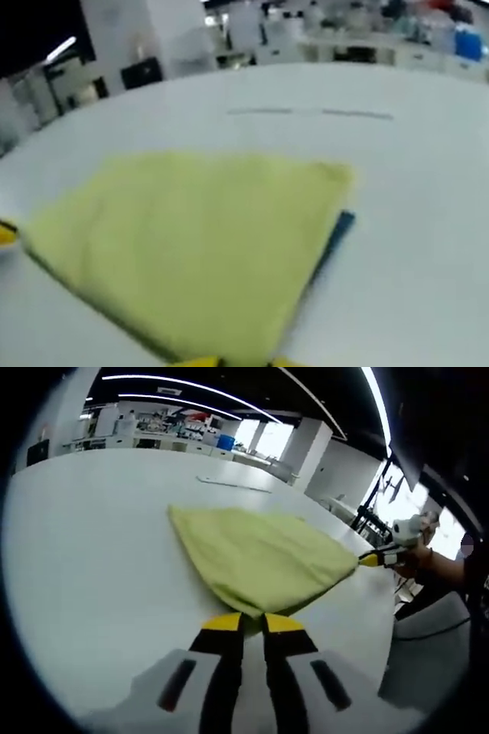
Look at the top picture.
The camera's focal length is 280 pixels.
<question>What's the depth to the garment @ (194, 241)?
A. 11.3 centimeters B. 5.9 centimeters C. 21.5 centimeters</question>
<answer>C</answer>
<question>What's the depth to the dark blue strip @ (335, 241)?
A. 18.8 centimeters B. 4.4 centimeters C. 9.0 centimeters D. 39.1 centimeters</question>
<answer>A</answer>
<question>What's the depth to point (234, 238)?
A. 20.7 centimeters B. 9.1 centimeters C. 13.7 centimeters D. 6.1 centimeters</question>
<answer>A</answer>
